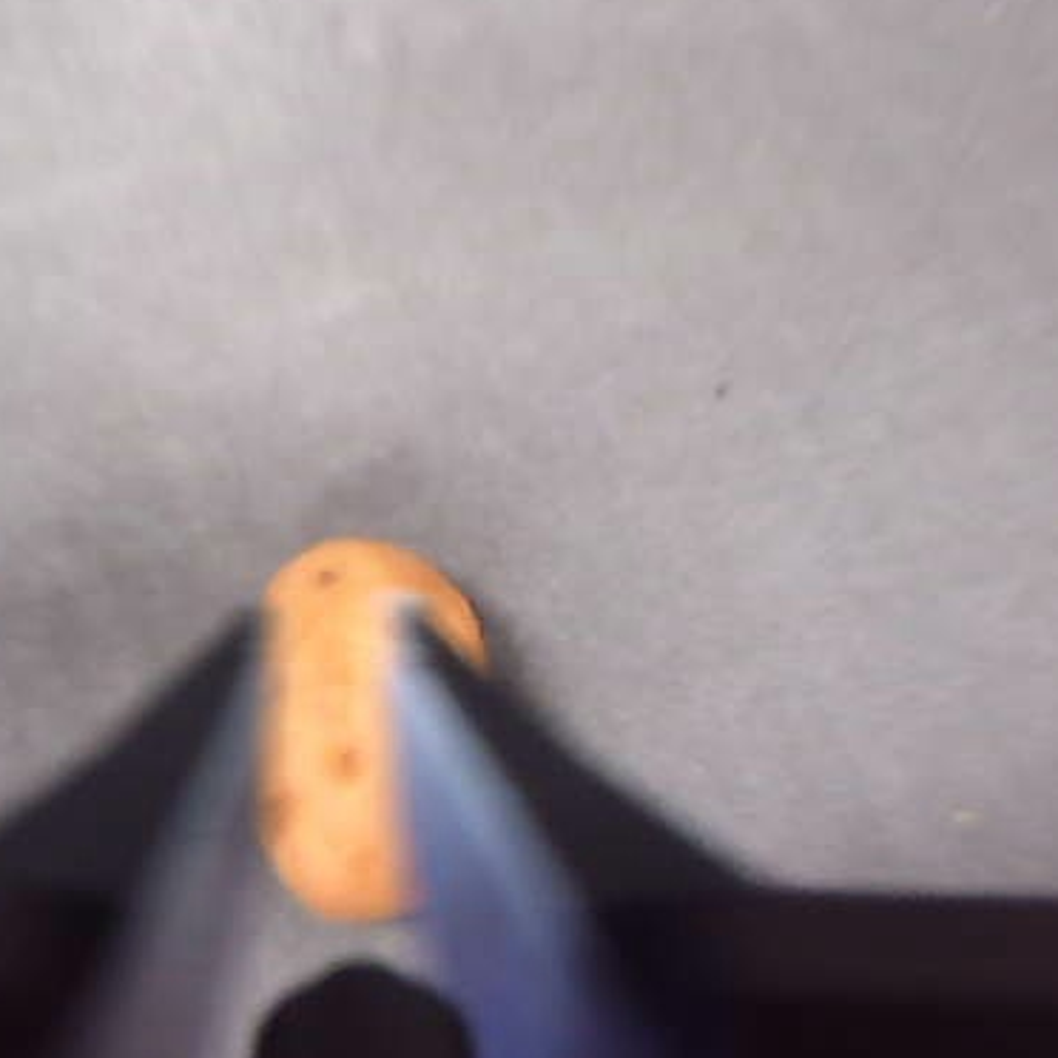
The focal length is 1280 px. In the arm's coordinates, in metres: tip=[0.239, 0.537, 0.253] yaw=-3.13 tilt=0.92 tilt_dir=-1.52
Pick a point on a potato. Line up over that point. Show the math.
Potato: at (342, 743)
Spot straight below the gripper: (384, 987)
Gap right in the image ~ -0.008 m
Gap up in the image ~ 0.044 m
Image right, in the arm's axes = (cos(yaw), sin(yaw)) = (cos(-3.13), sin(-3.13)) = (-1.000, -0.012)
Image up, in the arm's axes = (-sin(yaw), cos(yaw)) = (0.012, -1.000)
Move = gap right * image right + gap up * image up = -0.008 * (-1.000, -0.012) + 0.044 * (0.012, -1.000) = (0.009, -0.044) m
Goal = tip + move = (0.239, 0.537) + (0.009, -0.044) = (0.248, 0.493) m
Length of the move = sqrt(0.009**2 + (-0.044)**2) = 0.045 m
Lined up before the move (within 0.02 m)? 0.045 >= 0.02, so no
